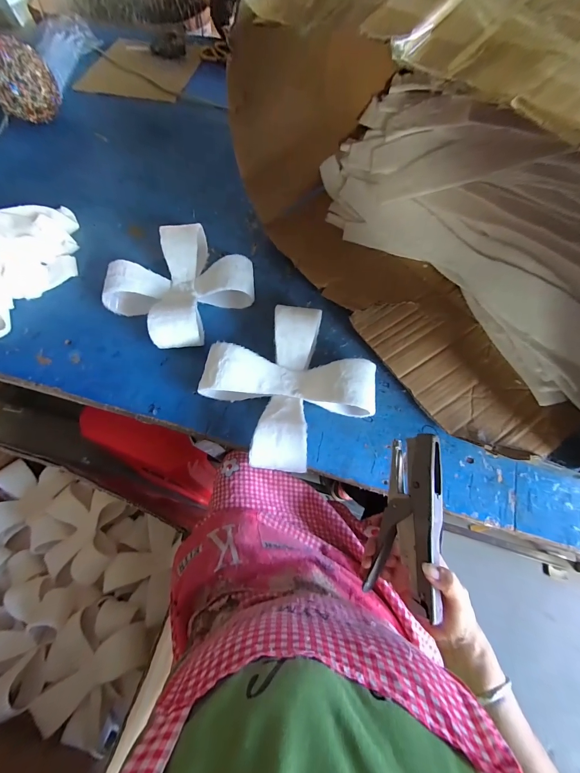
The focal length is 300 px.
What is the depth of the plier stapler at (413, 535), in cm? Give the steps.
Edges: (431, 434), (431, 624)
Physical span ~ 22.0 cm
Span in pixels = 624 - 434 = 190 px
Distance from the camera = focal length * physical span / span in pixels = 300 * 22.0 / 190 = 34.7 cm
